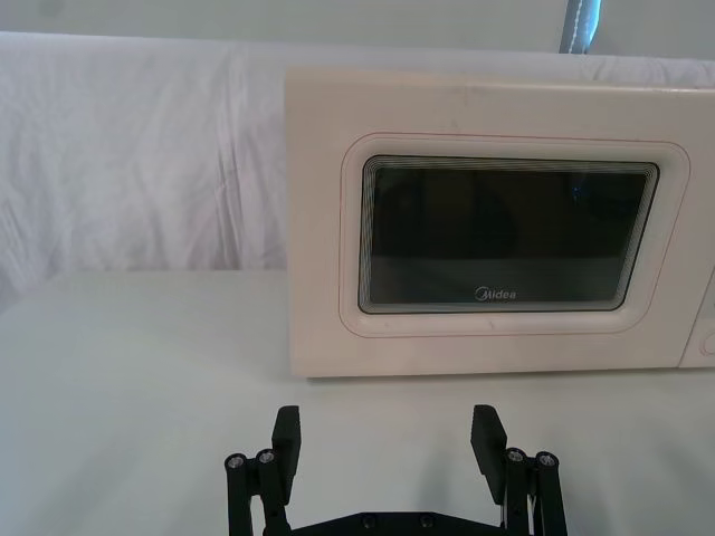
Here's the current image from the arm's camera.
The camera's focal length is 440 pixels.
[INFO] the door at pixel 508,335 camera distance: 37.1 centimeters
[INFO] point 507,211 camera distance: 33.4 centimeters
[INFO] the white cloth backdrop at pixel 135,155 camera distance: 62.3 centimeters
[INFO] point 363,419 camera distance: 34.6 centimeters
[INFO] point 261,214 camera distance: 66.6 centimeters
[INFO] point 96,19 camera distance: 79.7 centimeters
